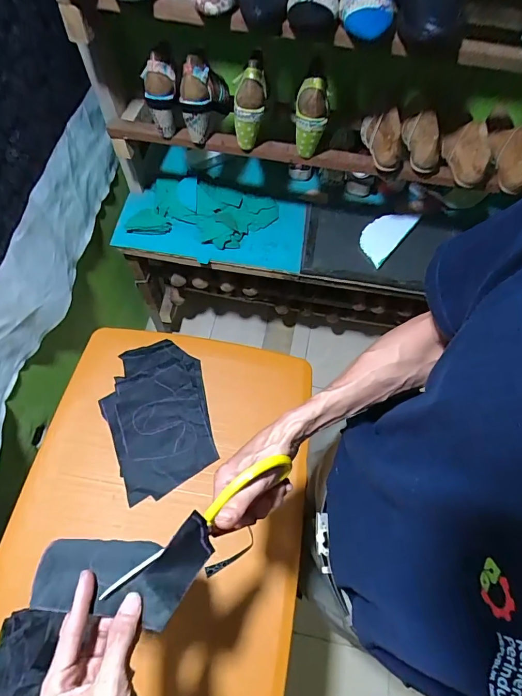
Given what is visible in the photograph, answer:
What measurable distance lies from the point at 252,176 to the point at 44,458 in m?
0.926

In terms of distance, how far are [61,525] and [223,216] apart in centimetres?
81.9

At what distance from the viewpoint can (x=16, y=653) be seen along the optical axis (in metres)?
0.570

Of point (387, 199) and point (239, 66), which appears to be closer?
point (239, 66)

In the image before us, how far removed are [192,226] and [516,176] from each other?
2.530ft

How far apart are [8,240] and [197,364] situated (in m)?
0.416

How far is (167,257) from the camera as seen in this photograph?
107.3 cm

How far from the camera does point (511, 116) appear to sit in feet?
3.097

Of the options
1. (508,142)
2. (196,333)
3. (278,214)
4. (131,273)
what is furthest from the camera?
(196,333)

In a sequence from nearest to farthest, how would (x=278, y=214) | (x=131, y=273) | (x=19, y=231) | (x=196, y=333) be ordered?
(x=19, y=231) → (x=278, y=214) → (x=131, y=273) → (x=196, y=333)

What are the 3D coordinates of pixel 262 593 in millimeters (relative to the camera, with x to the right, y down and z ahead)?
(2, 394, 630)

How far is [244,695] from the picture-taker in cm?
55.8

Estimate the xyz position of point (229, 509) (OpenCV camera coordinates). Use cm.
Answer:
(-2.9, 15.1, 36.6)

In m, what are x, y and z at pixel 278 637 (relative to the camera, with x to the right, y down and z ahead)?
(0.026, 0.442, 0.599)

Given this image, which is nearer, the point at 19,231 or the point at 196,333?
the point at 19,231

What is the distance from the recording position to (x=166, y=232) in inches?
41.92

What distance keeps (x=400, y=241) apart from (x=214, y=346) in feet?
2.036

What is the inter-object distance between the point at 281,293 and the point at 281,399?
1.918ft

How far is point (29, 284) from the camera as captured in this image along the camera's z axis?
792 millimetres

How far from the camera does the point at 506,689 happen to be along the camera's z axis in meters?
0.190

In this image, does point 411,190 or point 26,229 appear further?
point 411,190

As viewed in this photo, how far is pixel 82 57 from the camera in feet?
2.573

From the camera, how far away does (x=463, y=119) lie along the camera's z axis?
1.046 metres
